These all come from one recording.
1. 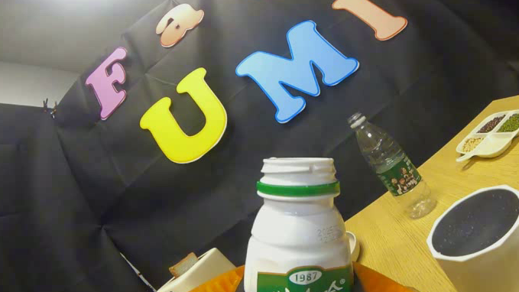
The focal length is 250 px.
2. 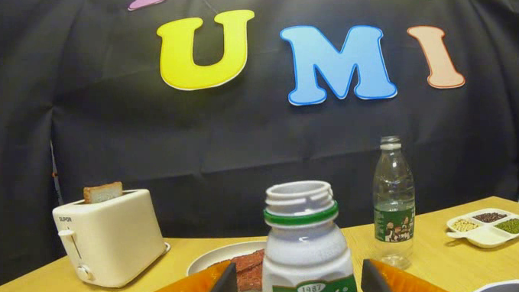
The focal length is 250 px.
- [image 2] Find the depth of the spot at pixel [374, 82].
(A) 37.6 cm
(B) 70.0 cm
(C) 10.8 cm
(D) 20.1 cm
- (B)
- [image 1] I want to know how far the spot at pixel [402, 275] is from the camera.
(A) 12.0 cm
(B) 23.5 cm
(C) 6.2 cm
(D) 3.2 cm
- (B)
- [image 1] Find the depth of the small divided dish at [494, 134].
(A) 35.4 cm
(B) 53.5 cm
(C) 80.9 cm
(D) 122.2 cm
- (A)
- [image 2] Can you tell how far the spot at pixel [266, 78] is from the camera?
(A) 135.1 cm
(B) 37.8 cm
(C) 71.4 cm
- (C)
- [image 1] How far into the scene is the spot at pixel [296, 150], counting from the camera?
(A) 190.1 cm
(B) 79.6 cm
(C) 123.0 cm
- (B)
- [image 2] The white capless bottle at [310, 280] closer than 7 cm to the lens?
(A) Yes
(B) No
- (B)
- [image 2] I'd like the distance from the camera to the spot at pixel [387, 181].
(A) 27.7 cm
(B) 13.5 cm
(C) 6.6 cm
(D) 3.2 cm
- (A)
